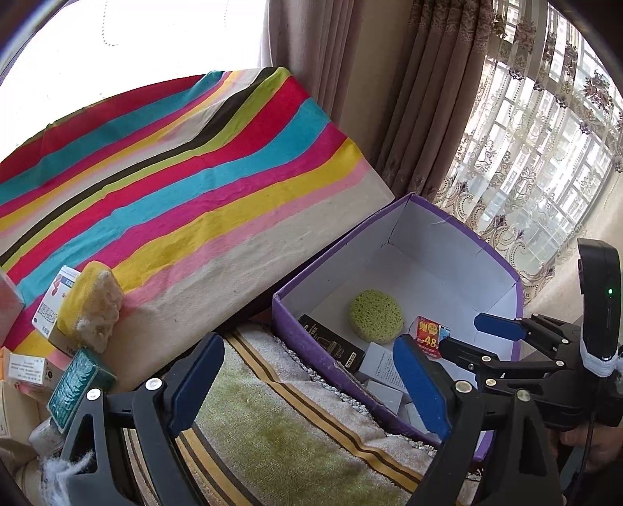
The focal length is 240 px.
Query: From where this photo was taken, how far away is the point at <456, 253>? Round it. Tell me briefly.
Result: Looks like 35 centimetres.
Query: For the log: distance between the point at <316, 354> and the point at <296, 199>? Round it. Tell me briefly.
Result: They're about 20 centimetres apart.
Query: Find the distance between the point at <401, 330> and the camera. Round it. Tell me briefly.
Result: Roughly 31 centimetres from the viewpoint.
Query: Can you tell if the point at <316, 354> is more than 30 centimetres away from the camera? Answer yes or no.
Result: No.
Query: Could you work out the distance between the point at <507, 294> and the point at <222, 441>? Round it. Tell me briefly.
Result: The distance is about 42 centimetres.
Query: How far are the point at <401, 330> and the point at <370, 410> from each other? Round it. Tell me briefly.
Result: Best guess: 19 centimetres.
